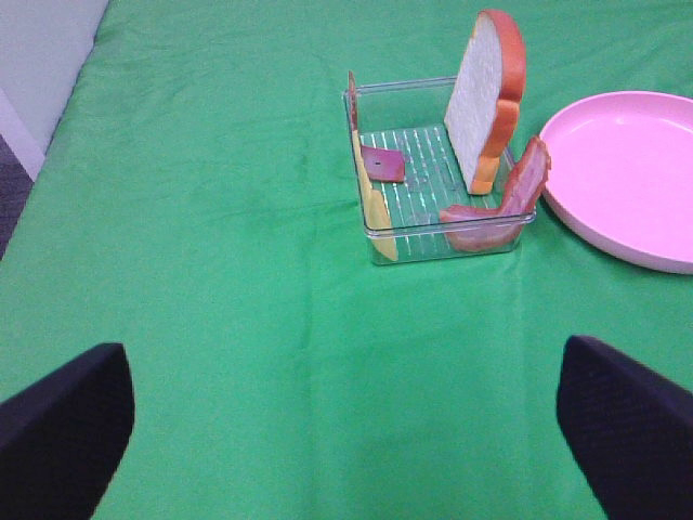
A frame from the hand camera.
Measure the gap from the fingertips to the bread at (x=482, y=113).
Approx. 37.1 centimeters
